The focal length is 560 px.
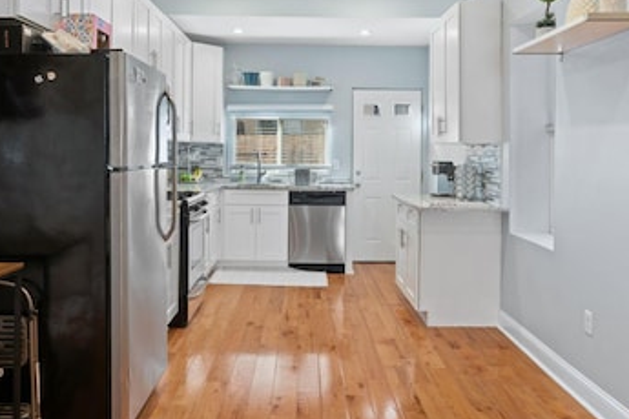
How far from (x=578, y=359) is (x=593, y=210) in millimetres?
804

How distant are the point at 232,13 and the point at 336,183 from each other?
2424 millimetres

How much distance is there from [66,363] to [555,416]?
227 centimetres

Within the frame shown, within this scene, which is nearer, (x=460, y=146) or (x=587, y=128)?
(x=587, y=128)

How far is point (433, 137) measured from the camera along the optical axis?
5.04 m

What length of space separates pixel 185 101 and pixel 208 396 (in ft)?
10.9

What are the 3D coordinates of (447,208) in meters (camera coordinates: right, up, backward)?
(0.95, 0.02, -4.05)

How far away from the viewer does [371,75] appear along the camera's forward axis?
6578 millimetres

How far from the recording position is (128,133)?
242cm

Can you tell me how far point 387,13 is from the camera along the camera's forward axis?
200 inches

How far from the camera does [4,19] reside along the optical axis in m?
2.34

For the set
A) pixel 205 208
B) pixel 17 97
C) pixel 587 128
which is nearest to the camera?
pixel 17 97

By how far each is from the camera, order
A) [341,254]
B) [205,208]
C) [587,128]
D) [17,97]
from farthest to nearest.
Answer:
[341,254] → [205,208] → [587,128] → [17,97]

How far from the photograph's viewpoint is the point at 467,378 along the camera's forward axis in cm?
330

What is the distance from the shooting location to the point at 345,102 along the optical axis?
21.7 ft

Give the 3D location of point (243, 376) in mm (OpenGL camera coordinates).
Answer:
(-403, -923, -3292)

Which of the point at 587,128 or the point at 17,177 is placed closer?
the point at 17,177

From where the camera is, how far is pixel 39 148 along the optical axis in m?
2.32

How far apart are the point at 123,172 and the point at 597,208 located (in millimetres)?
2288

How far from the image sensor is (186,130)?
18.2ft

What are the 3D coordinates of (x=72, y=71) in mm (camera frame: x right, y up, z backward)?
(-1018, 581, -2287)

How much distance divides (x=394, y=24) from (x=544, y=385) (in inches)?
139

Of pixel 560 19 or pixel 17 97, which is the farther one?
pixel 560 19
